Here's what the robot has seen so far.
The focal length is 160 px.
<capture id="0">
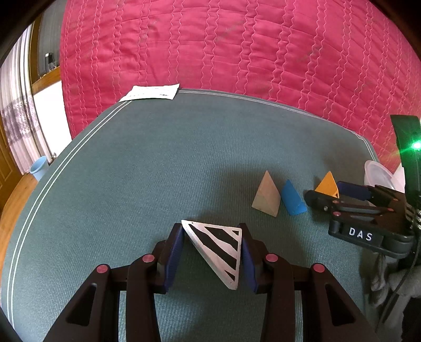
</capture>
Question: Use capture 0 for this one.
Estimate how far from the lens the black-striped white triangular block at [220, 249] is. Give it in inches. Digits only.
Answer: 3.8

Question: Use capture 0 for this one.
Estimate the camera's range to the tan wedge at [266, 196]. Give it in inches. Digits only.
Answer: 5.7

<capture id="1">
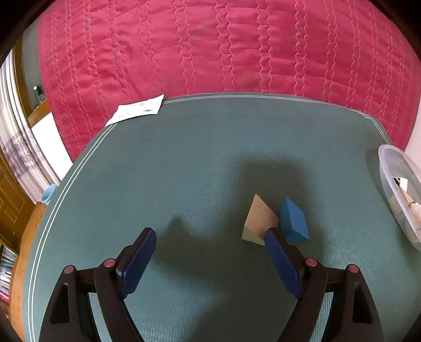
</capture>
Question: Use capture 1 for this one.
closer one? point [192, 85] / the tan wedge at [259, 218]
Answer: tan wedge at [259, 218]

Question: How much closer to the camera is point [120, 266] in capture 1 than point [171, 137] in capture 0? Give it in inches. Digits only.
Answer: 6.4

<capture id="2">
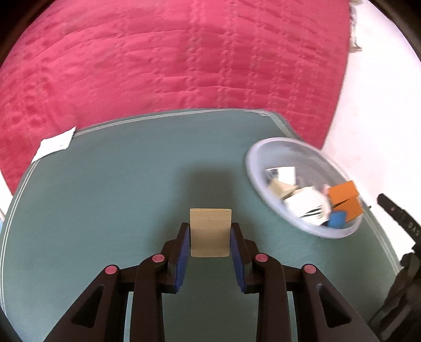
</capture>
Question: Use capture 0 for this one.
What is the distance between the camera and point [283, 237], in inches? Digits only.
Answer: 5.4

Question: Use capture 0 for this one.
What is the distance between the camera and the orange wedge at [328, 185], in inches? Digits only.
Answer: 5.9

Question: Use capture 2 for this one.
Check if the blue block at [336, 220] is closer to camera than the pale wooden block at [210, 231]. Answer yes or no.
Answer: No

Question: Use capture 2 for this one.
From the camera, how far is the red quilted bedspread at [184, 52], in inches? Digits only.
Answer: 12.9

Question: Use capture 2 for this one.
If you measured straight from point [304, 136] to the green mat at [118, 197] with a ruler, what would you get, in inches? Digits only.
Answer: 30.7

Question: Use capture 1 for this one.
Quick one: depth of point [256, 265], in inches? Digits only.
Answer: 4.5

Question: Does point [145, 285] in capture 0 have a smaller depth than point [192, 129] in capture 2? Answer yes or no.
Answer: Yes

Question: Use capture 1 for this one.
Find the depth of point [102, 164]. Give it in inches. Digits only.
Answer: 8.7

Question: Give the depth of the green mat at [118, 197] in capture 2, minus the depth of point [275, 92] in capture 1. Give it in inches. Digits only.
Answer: -6.1

